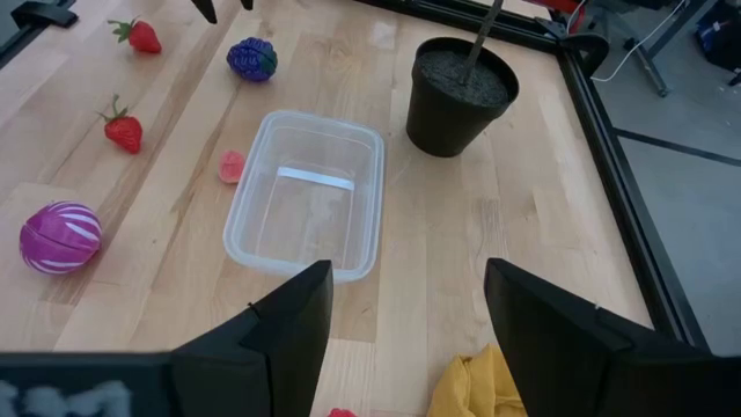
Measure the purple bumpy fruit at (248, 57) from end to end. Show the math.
True span ≈ 5.6 cm
Opposite edges: (229, 51), (276, 66)
Span in pixels = √((276 - 229)² + (66 - 51)²) = 49 px
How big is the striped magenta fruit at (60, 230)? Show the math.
True span ≈ 5.3 cm
Opposite edges: (60, 202), (60, 273)
Span in pixels = 273 - 202 = 71 px
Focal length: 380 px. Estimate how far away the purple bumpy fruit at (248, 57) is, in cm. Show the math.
Distance from the camera = focal length × true span / span in pixels = 380 × 5.6 / 49 = 43.4 cm
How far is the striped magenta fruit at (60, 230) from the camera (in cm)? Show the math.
Distance from the camera = focal length × true span / span in pixels = 380 × 5.3 / 71 = 28.4 cm
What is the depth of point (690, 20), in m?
2.609
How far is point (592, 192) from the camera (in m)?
0.488
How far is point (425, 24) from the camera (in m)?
0.632
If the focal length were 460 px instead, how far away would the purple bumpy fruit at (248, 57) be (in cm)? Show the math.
Distance from the camera = focal length × true span / span in pixels = 460 × 5.6 / 49 = 52.6 cm
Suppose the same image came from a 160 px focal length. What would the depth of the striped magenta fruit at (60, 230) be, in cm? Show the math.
Distance from the camera = focal length × true span / span in pixels = 160 × 5.3 / 71 = 11.9 cm
